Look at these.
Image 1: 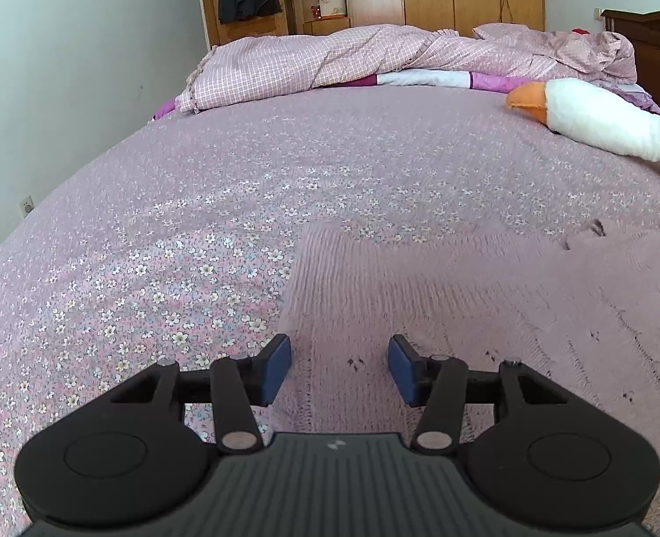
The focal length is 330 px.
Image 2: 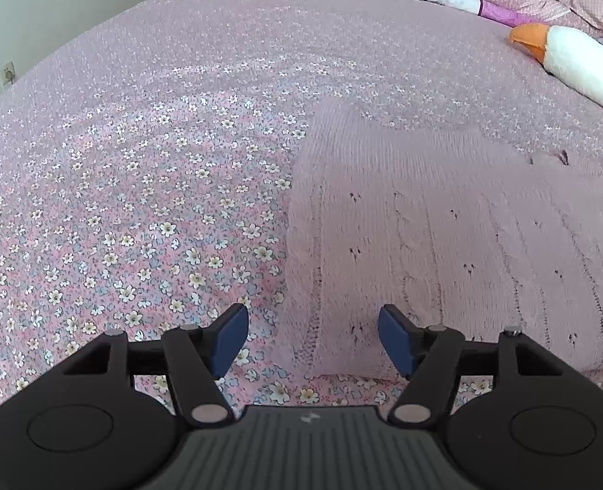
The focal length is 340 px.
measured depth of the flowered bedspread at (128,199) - 272 mm
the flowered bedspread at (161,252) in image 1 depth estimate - 303 mm
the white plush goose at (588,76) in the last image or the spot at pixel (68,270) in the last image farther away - the white plush goose at (588,76) in the last image
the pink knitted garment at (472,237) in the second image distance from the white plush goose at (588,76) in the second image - 552 mm
